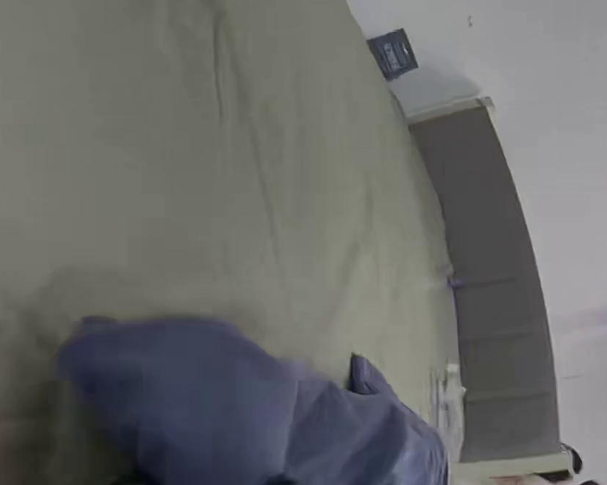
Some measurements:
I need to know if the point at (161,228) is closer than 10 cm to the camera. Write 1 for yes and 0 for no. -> 0
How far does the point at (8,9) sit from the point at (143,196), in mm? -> around 109 mm
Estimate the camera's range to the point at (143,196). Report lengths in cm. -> around 18 cm
